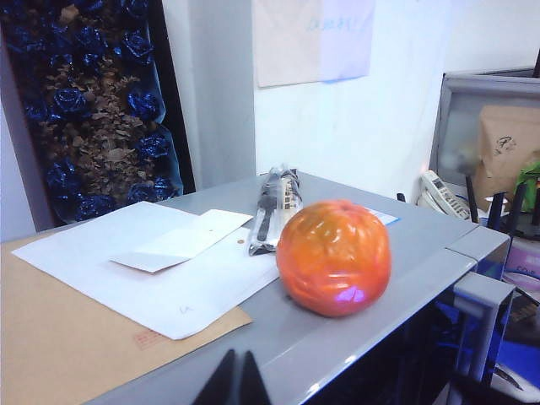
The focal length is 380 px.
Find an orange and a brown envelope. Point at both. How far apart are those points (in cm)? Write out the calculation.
Orange: at (333, 257), depth ≈ 23.1 cm
Brown envelope: at (68, 338), depth ≈ 23.9 cm
Offset in the image plane ≈ 17.1 cm
Depth offset = 23.9 - 23.1 = 0.8 cm
Straight-line distance = sqrt(offset in the image plane^2 + depth offset^2) = sqrt(17.1^2 + 0.8^2) = 17.1 cm
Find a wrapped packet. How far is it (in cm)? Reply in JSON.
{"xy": [274, 207], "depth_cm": 42.5}
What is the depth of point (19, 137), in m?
0.49
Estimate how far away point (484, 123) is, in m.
1.02
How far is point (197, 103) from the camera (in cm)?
76.8
